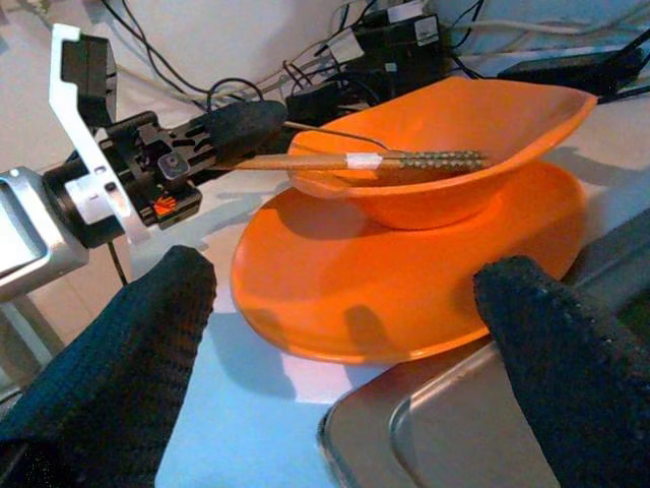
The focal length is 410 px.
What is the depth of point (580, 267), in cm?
20.9
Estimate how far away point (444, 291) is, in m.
0.214
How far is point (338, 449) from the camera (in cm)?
15.5
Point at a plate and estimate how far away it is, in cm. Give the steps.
Position in the image: (332, 285)
Edge pixels: (233, 287), (579, 249)
Size in pixels = sqrt((579 - 233)**2 + (287 - 249)**2) = 348 px
Actual size ~ 19.4 cm
Depth = focal length * actual size / size in pixels = 410 * 19.4 / 348 = 22.9 cm
